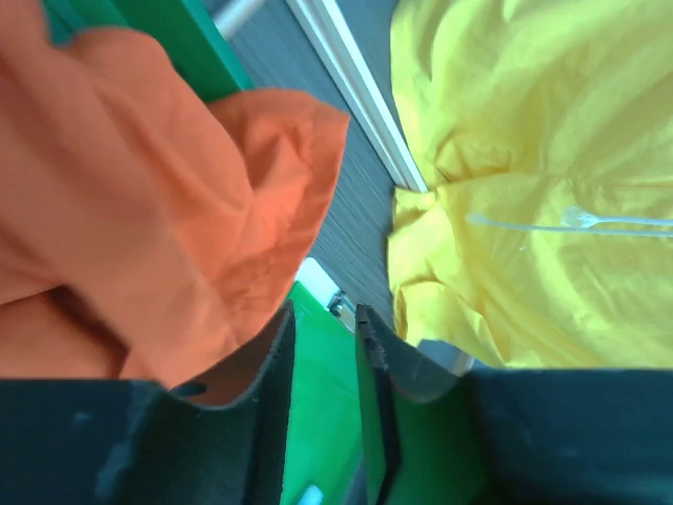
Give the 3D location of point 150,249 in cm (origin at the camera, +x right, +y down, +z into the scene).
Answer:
(-7.9, -0.2, 17.5)

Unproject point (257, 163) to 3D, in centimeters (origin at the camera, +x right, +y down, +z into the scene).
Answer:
(-5.0, -5.7, 25.7)

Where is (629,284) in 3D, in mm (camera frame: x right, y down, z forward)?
(291, 30, 408)

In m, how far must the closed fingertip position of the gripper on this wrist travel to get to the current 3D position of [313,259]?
0.265

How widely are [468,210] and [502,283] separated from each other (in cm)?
9.7

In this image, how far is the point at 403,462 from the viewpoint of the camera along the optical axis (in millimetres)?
64

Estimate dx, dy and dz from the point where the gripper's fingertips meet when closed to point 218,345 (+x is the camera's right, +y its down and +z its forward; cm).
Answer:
(-5.6, 2.7, 5.5)

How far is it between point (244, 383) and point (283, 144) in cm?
20.6

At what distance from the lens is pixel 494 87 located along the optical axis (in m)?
0.464

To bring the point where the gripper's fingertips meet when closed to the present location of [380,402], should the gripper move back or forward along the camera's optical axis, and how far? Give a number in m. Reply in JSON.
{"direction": "back", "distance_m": 0.065}

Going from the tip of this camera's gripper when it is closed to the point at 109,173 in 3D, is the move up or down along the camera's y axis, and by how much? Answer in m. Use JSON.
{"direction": "up", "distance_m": 0.052}

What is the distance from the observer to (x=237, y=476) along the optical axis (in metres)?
0.062

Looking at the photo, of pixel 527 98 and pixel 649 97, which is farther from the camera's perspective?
pixel 527 98

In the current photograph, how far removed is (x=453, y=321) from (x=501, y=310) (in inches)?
2.35

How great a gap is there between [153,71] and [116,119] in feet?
0.110

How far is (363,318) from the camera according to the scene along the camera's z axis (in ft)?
0.409

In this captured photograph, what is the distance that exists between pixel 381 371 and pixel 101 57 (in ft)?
0.614

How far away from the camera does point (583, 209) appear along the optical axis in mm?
402

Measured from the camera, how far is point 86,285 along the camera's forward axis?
162mm

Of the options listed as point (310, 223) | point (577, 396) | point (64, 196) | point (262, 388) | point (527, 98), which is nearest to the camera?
point (577, 396)

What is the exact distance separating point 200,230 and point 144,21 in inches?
5.45

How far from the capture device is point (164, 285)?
0.180 m

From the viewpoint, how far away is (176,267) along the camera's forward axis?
0.183m

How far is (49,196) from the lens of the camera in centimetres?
15.6

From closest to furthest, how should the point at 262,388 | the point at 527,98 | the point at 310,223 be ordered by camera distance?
the point at 262,388
the point at 310,223
the point at 527,98

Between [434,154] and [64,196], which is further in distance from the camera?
[434,154]

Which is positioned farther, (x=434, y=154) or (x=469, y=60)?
(x=434, y=154)
